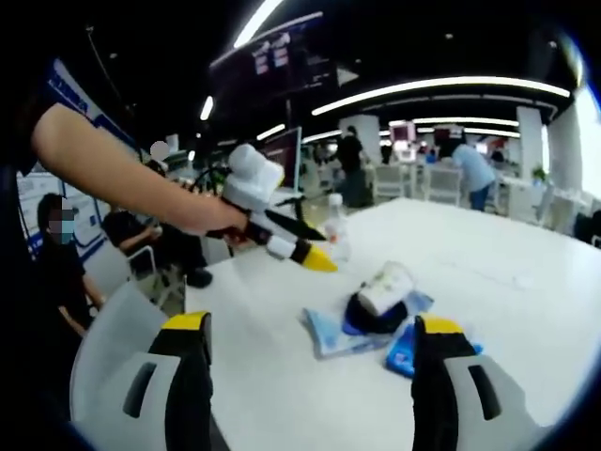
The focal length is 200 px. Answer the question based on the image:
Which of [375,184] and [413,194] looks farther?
[413,194]

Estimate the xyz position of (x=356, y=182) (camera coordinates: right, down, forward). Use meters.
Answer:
(0.871, -0.862, 3.621)

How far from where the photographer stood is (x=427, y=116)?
3987mm

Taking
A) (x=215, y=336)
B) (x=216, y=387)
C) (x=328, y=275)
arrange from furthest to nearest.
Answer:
(x=328, y=275) → (x=215, y=336) → (x=216, y=387)

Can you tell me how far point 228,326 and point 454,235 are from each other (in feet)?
2.330

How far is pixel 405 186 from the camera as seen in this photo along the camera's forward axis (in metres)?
2.829

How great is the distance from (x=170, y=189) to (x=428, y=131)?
5.766m

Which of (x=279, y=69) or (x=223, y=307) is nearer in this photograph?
(x=223, y=307)

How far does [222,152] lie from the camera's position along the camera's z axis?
4519 millimetres

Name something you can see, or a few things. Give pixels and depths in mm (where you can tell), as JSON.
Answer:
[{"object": "cup", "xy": [385, 287], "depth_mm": 285}, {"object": "bench", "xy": [526, 272]}]

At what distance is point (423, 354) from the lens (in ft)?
0.205

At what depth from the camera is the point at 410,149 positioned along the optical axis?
2.989 meters

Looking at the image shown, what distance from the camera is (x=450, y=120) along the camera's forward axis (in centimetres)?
369.2

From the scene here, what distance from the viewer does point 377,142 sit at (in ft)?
15.314

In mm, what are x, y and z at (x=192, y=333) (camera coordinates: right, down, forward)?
(-58, 52, 76)

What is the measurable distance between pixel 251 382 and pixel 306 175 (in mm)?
4530

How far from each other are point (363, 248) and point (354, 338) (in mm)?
337

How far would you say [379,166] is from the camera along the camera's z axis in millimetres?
2812
